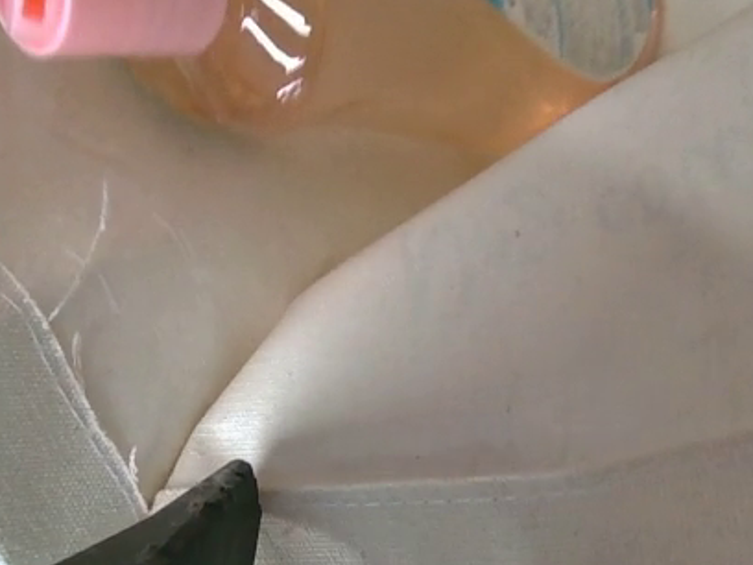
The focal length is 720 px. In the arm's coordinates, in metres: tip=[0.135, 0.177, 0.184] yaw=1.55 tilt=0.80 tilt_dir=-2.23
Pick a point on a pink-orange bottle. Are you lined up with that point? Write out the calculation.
Pink-orange bottle: at (262, 34)
Where the gripper would land, going straight down: (400, 470)
Offset right in the image ≈ -0.067 m
Offset up in the image ≈ 0.084 m
Image right, in the arm's axes = (cos(yaw), sin(yaw)) = (cos(1.55), sin(1.55)) = (0.021, 1.000)
Image up, in the arm's axes = (-sin(yaw), cos(yaw)) = (-1.000, 0.021)
Move = offset right · image right + offset up · image up = -0.067 · (0.021, 1.000) + 0.084 · (-1.000, 0.021) = (-0.085, -0.065) m
Target = tip + move = (0.135, 0.177) + (-0.085, -0.065) = (0.050, 0.112) m
Length of the move = √((-0.085)² + (-0.065)²) = 0.107 m
Lined up (within 0.02 m)? 0.107 ≥ 0.02, so no
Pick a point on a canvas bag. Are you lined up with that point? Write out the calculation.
Canvas bag: at (652, 390)
Where the gripper would land, going straight down: (400, 470)
Offset right in the image ≈ 0.050 m
Offset up in the image ≈ 0.036 m
Image right, in the arm's axes = (cos(yaw), sin(yaw)) = (cos(1.55), sin(1.55)) = (0.021, 1.000)
Image up, in the arm's axes = (-sin(yaw), cos(yaw)) = (-1.000, 0.021)
Move = offset right · image right + offset up · image up = 0.050 · (0.021, 1.000) + 0.036 · (-1.000, 0.021) = (-0.035, 0.051) m
Target = tip + move = (0.135, 0.177) + (-0.035, 0.051) = (0.100, 0.228) m
Length of the move = √((-0.035)² + 0.051²) = 0.062 m
Lined up (within 0.02 m)? 0.062 ≥ 0.02, so no
